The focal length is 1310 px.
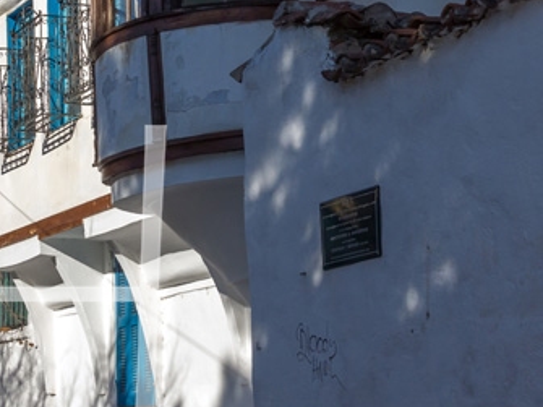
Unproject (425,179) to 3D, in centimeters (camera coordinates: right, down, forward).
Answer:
(76, -12, 661)

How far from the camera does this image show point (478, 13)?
6241 mm

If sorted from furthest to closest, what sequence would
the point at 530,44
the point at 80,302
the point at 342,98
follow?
the point at 80,302, the point at 342,98, the point at 530,44

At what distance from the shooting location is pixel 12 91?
1472 cm

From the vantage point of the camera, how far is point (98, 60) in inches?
426

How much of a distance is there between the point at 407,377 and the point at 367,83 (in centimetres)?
156

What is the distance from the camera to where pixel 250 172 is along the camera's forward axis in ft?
26.3

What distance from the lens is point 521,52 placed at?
6045mm

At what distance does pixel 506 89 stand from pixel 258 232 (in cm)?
226

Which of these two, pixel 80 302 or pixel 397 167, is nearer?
pixel 397 167

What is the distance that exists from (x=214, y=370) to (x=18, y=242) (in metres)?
3.61

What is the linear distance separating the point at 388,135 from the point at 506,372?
4.80ft

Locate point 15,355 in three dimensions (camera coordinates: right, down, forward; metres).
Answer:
(-3.05, 1.81, 15.61)

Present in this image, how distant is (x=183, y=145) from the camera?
1004 centimetres

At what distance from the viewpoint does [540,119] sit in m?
5.93

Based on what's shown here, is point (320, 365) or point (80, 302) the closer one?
point (320, 365)

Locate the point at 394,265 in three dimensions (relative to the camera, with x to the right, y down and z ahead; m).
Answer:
(0.62, 0.31, 6.80)

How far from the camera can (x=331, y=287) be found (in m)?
7.26

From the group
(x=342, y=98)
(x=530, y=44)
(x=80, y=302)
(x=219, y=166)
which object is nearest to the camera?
(x=530, y=44)

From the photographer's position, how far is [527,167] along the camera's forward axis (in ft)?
19.6

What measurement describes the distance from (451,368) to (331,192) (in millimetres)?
1349

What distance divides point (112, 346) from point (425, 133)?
7.66 metres

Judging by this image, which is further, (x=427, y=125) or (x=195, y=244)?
(x=195, y=244)
